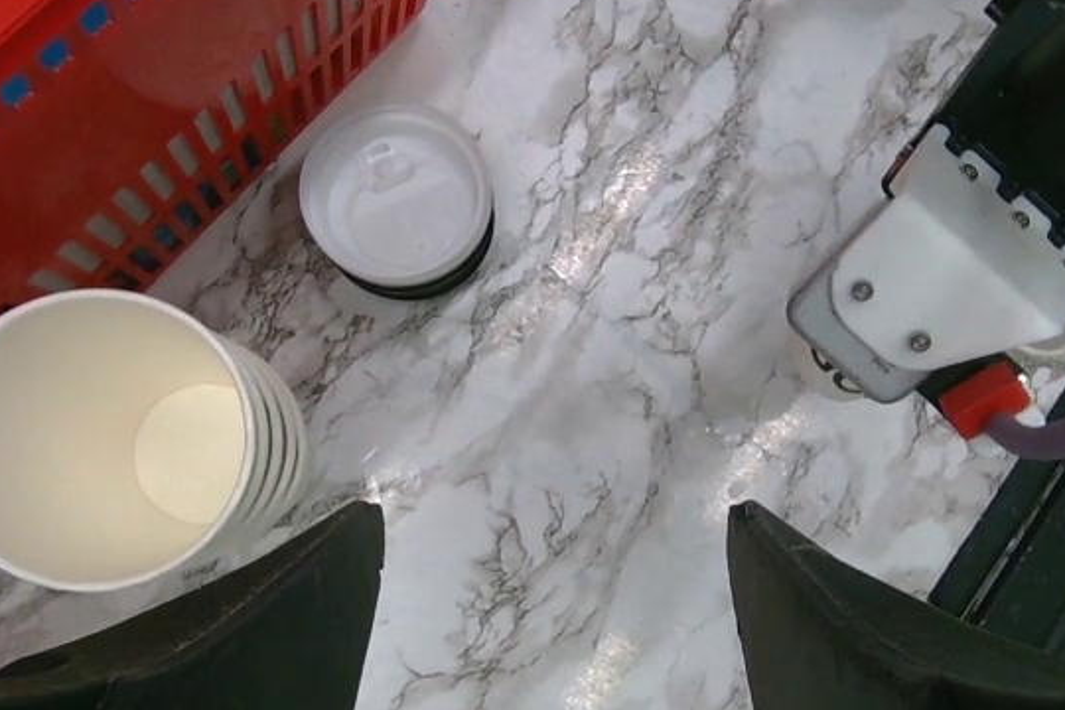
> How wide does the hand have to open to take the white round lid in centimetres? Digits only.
9.1
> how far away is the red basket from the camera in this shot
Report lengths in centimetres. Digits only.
25.4
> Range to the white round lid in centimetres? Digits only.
39.0
